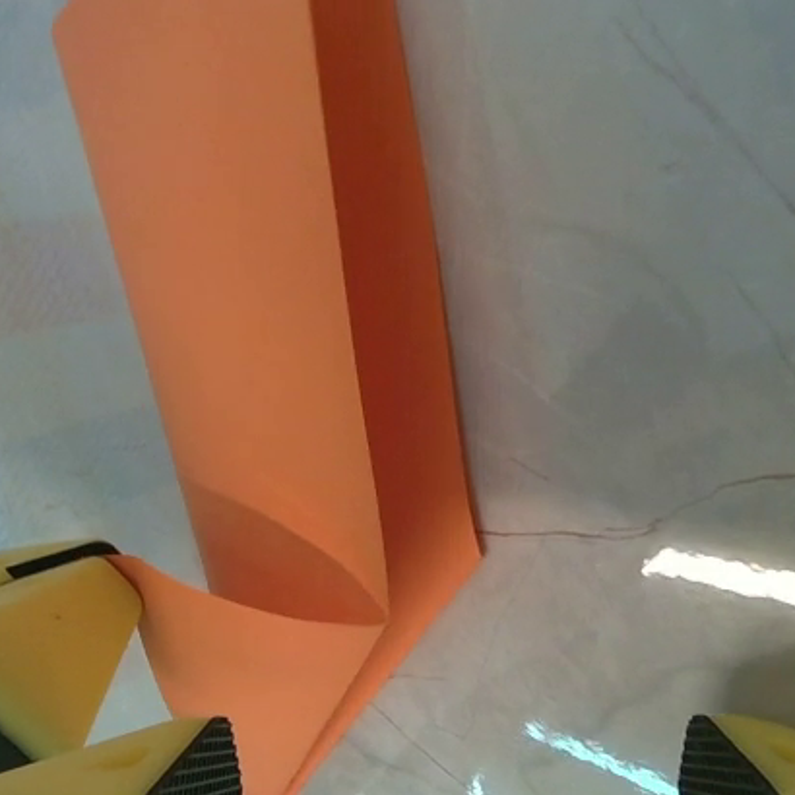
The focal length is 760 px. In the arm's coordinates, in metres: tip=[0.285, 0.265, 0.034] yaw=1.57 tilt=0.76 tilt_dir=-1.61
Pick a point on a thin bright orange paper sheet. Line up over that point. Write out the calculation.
Thin bright orange paper sheet: pixel (251, 130)
Where the gripper would land: (577, 659)
Gap right in the image ≈ -0.053 m
Gap up in the image ≈ 0.069 m
Image right, in the arm's axes = (cos(yaw), sin(yaw)) = (cos(1.57), sin(1.57)) = (0.001, 1.000)
Image up, in the arm's axes = (-sin(yaw), cos(yaw)) = (-1.000, 0.001)
Move = gap right × image right + gap up × image up = -0.053 × (0.001, 1.000) + 0.069 × (-1.000, 0.001) = (-0.069, -0.053) m
New position = tip + move = (0.285, 0.265) + (-0.069, -0.053) = (0.216, 0.212) m
Distance to move = √((-0.069)² + (-0.053)²) = 0.087 m
Lined up to begin with (within 0.02 m)? 0.087 ≥ 0.02, so no
